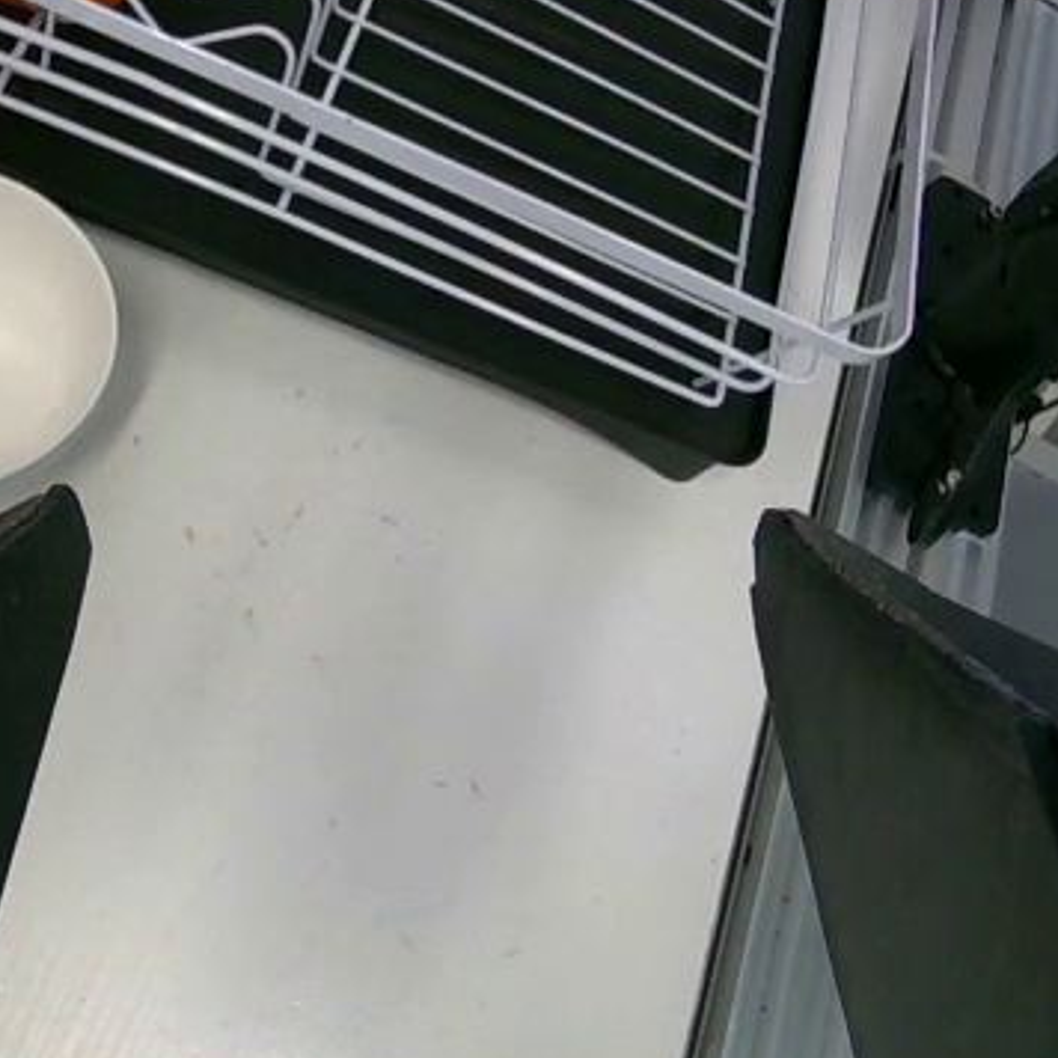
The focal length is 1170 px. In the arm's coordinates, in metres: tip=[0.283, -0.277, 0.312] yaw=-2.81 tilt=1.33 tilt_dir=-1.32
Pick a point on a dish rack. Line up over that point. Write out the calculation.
Dish rack: pixel (575, 123)
Where the gripper would land: (181, 777)
Offset right in the image ≈ 0.131 m
Offset up in the image ≈ 0.269 m
Image right, in the arm's axes = (cos(yaw), sin(yaw)) = (cos(-2.81), sin(-2.81)) = (-0.946, -0.326)
Image up, in the arm's axes = (-sin(yaw), cos(yaw)) = (0.326, -0.946)
Move = offset right × image right + offset up × image up = 0.131 × (-0.946, -0.326) + 0.269 × (0.326, -0.946) = (-0.036, -0.297) m
Goal = tip + move = (0.283, -0.277) + (-0.036, -0.297) = (0.247, -0.574) m
Length of the move = √((-0.036)² + (-0.297)²) = 0.299 m
Lined up to begin with (within 0.02 m)? 0.299 ≥ 0.02, so no
